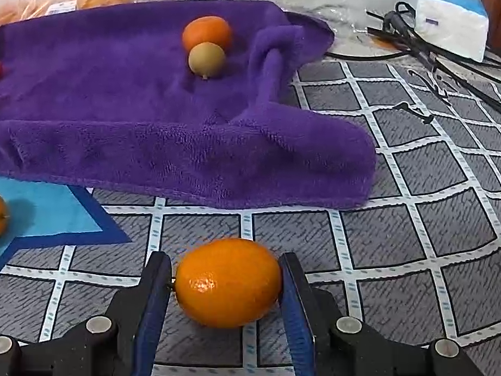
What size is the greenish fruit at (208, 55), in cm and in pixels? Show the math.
Actual size ~ 2.7 cm
Edge pixels: (193, 73), (218, 45)
Size in pixels = sqrt((218 - 193)**2 + (73 - 45)**2) = 38 px
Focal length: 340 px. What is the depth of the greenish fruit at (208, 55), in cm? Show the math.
Distance from the camera = focal length * actual size / size in pixels = 340 * 2.7 / 38 = 24.2 cm
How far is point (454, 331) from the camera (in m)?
0.10
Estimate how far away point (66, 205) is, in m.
0.17
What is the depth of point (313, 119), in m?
0.15
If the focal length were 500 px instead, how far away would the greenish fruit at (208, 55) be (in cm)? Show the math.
Distance from the camera = focal length * actual size / size in pixels = 500 * 2.7 / 38 = 35.5 cm
